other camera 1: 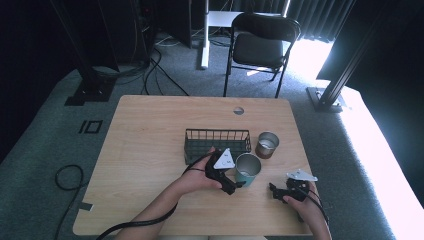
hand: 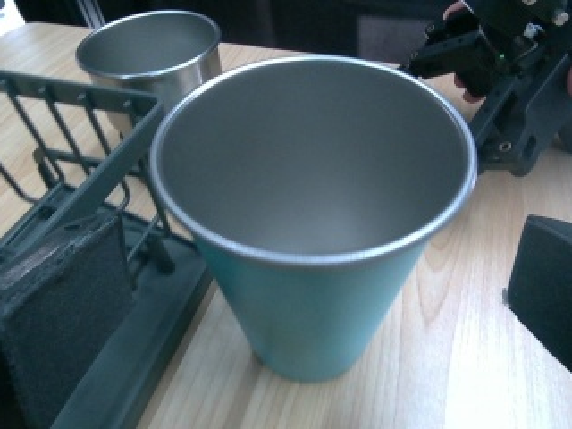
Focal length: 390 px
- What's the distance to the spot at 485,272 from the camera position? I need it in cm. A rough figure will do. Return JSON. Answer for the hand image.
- {"result_cm": 20}
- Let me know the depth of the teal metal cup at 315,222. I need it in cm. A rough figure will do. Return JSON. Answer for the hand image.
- {"result_cm": 17}
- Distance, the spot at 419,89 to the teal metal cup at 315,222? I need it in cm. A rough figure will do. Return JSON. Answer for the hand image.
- {"result_cm": 7}
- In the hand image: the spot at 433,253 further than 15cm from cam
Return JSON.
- {"result": true}
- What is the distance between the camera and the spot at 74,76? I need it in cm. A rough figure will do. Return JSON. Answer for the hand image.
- {"result_cm": 36}
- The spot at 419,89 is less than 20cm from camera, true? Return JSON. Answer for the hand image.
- {"result": true}
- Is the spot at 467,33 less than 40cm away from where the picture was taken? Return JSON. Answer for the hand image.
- {"result": true}
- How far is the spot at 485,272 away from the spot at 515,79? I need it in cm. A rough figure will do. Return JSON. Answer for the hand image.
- {"result_cm": 10}
